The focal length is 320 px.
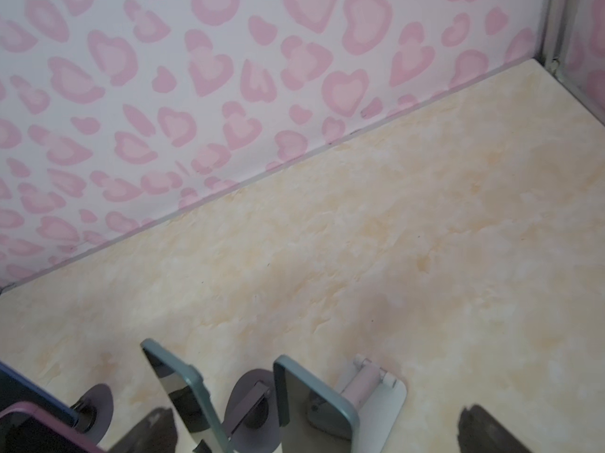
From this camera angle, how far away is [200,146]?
0.545 meters

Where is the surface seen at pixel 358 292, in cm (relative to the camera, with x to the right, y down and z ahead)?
(6.8, 7.5, 37.1)

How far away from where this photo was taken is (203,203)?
59.9 cm

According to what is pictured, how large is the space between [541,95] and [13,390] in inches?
28.64

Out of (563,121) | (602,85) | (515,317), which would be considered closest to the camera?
(515,317)

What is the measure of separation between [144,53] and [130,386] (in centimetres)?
42.6

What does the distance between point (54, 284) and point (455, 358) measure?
74.5 cm

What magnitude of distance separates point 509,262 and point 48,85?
2.034 ft

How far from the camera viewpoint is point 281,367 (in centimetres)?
21.4

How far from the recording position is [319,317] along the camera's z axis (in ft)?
1.234

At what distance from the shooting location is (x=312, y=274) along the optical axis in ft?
1.353

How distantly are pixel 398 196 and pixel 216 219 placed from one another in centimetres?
30.9

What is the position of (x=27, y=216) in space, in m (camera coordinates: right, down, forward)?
(-0.519, -0.015, 0.618)

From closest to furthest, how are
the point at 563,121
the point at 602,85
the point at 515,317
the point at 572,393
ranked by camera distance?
the point at 572,393, the point at 515,317, the point at 563,121, the point at 602,85

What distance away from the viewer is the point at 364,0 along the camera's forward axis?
1.364 feet

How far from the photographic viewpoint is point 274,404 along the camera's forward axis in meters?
0.341

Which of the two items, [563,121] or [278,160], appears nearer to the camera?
[563,121]

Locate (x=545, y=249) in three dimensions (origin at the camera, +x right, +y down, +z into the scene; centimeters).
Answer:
(24.9, 2.3, 31.2)

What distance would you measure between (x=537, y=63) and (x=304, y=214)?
38.4cm

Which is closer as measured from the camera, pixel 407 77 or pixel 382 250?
pixel 382 250

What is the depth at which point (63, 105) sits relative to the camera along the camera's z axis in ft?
1.567

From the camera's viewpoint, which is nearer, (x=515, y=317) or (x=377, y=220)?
(x=515, y=317)

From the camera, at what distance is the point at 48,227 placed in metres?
0.643
